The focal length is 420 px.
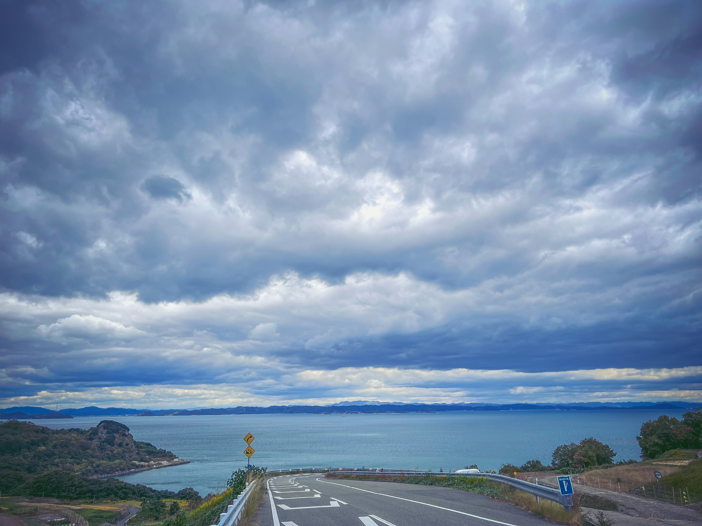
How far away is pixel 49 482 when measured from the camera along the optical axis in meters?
61.8

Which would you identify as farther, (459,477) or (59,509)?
(59,509)

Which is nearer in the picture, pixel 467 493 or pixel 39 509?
pixel 467 493

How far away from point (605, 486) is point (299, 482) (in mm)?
20506

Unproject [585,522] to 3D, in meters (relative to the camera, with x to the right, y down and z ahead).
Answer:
(5.09, 5.63, 9.12)

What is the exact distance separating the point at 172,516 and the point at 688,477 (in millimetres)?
37928

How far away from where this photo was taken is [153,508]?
146 ft

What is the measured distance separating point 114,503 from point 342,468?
3173cm

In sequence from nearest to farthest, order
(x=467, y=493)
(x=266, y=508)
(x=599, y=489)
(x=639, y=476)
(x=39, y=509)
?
(x=266, y=508) < (x=467, y=493) < (x=599, y=489) < (x=639, y=476) < (x=39, y=509)

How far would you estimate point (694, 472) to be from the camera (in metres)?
27.3

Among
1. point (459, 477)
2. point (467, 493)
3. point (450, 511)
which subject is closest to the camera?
point (450, 511)

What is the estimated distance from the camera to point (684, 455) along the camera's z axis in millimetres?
42594

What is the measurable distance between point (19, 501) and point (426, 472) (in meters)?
55.3

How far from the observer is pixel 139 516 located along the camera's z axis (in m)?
43.9

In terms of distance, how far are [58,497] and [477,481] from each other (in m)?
64.2

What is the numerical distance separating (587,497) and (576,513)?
10842mm

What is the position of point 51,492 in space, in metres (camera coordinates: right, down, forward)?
(-42.04, 32.30, 59.00)

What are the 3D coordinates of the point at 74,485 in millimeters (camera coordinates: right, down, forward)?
(-40406, 32509, 61281)

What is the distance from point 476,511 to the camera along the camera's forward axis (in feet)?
35.3

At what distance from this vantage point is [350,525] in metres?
8.93

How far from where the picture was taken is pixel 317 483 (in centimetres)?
2483

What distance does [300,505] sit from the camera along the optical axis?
12828 millimetres

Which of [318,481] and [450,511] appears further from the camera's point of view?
[318,481]
